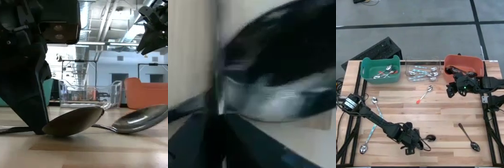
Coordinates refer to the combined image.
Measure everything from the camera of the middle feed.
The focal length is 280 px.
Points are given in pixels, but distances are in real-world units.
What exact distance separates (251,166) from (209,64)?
4.8 cm

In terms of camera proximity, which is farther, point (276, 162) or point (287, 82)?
point (287, 82)

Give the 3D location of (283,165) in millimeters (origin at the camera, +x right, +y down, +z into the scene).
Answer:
(7, 19, 70)

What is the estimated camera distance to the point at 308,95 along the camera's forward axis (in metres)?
0.101

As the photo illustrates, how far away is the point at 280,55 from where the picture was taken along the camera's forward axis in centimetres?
10.4

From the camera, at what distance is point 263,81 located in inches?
3.96

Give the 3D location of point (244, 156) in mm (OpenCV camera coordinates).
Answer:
(-2, 20, 79)

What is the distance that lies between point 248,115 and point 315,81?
2.6 cm

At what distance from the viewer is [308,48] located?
0.105 meters

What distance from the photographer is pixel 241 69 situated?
4.00 inches

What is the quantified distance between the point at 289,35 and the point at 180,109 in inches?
1.93

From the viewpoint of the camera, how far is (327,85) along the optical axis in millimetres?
102

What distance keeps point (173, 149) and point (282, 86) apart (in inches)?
1.80

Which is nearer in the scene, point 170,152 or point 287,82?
point 170,152

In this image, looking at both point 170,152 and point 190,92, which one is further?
point 190,92

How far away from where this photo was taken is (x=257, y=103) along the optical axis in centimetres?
10.0

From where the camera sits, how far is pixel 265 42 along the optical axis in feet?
0.344

